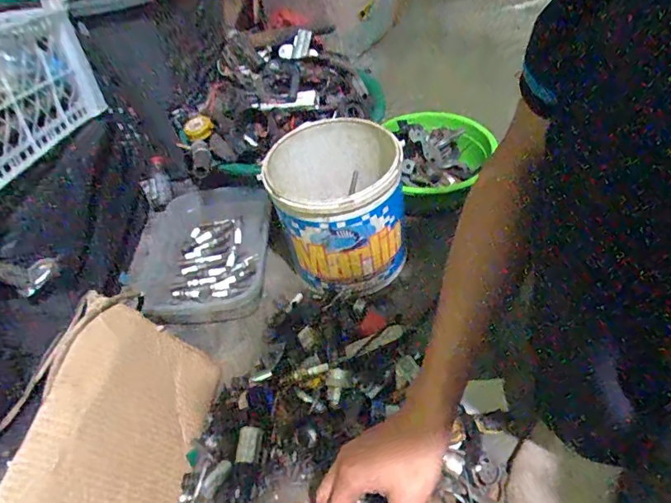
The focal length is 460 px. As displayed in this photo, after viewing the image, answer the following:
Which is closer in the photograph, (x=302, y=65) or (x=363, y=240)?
(x=363, y=240)

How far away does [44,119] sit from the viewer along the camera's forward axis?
587 mm

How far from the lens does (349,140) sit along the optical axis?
0.674 metres

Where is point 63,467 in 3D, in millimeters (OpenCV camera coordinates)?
(-237, 190, 415)

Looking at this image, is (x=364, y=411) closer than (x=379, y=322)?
Yes

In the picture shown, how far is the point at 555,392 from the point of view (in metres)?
0.430

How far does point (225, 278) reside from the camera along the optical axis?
27.63 inches

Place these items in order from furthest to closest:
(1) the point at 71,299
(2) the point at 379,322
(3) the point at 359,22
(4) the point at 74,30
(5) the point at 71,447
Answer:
(3) the point at 359,22, (4) the point at 74,30, (2) the point at 379,322, (1) the point at 71,299, (5) the point at 71,447

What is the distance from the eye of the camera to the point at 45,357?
1.523 ft

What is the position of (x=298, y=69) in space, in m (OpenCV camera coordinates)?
(-0.058, -0.286, 0.723)

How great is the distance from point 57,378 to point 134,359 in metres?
0.078

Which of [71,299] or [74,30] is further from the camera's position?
[74,30]

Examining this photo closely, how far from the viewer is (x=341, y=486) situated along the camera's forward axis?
1.220 ft

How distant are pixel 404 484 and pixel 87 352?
33.8 cm

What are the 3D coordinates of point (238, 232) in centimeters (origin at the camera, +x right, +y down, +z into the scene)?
(-16.0, -3.1, 77.2)

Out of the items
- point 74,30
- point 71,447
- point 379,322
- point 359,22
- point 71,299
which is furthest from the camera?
point 359,22

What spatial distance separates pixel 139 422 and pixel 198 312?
7.71 inches

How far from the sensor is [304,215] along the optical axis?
54.2 cm

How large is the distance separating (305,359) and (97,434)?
9.07 inches

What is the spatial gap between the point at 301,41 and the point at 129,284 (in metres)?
0.471

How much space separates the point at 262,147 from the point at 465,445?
51.0cm

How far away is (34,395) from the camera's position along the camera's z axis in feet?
1.489

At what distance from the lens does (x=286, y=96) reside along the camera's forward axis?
2.285 feet
